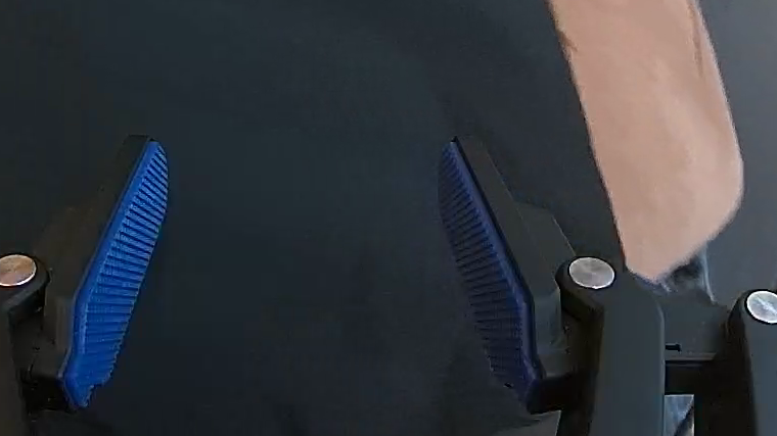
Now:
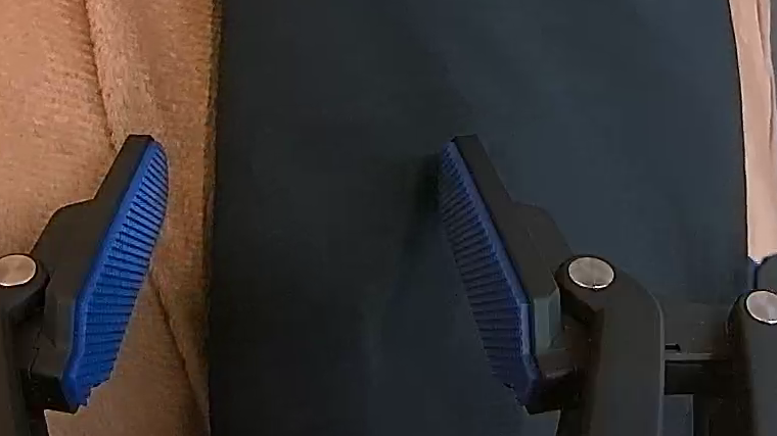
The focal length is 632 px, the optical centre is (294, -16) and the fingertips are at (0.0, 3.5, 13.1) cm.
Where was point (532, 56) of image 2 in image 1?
[219, 21]
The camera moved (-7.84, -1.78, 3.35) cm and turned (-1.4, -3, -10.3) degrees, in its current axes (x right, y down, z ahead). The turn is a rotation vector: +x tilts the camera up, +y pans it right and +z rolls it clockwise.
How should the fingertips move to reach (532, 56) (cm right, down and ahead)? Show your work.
In image 1: (219, 21)
Lens distortion: small
Without the rotation = (219, 21) rotated by (1.4, 3, 10.3) degrees = (248, -6)
Disparity in x = 248 - 532 = -284 px
Pixels from centre = 248 - 294 = -46 px
Depth = (focal length * move right - pixels from centre * move ahead) / disparity = (632 * (-7.84) - (-46) * 3.35) / (-284) = (-4954.88 - (-154.1)) / (-284) = -4800.78 / (-284) = 16.9 cm
Right of the camera ~ 6.7 cm
Down from the camera ~ 2.0 cm
Offset = (right, down, depth) - fingertips = (6.7, 2.0, 16.9) - (0.0, 3.5, 13.1) = (6.7, -1.5, 3.8) cm
Is that point where the fingertips would close? no
